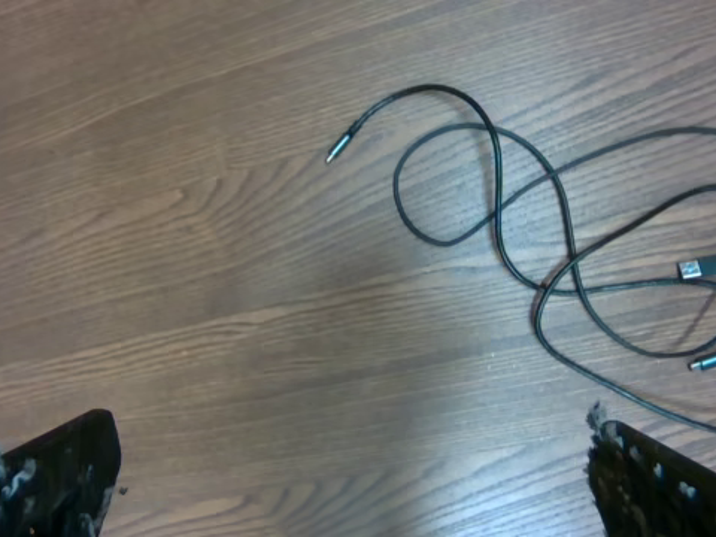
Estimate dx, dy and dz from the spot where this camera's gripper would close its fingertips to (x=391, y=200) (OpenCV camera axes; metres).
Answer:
(0.029, -0.091, 0.317)

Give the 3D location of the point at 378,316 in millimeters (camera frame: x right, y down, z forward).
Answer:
(17, 42, 417)

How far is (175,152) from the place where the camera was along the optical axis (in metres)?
0.441

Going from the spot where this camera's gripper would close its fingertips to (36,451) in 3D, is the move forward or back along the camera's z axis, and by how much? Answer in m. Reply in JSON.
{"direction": "back", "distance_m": 0.022}

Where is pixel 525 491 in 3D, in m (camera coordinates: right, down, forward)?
(0.141, 0.187, 0.403)

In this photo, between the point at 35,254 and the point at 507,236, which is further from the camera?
the point at 35,254

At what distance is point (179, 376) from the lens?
44.6 cm

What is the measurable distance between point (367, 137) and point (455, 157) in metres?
0.076

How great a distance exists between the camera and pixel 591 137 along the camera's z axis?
38.7cm

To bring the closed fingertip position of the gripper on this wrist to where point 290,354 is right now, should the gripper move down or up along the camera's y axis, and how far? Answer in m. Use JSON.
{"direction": "down", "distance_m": 0.042}

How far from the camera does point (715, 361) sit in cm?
37.4

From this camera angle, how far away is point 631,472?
0.268 ft

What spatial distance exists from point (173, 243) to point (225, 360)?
0.116 m

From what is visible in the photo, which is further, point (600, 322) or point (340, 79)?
point (340, 79)

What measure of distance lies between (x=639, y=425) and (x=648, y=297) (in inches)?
4.11

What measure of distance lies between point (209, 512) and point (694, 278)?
1.518 feet

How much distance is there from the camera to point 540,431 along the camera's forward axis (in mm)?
399

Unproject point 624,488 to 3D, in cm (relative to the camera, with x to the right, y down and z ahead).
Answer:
(4.7, 3.9, 8.4)

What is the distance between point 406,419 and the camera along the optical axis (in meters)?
0.416

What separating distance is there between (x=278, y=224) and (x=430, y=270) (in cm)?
13.9

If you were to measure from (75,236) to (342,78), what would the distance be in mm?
290

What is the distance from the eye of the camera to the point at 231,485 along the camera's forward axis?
0.442m

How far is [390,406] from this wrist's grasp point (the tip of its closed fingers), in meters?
0.334

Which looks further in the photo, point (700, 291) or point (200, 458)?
point (200, 458)

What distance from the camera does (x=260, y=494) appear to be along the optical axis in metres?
0.438
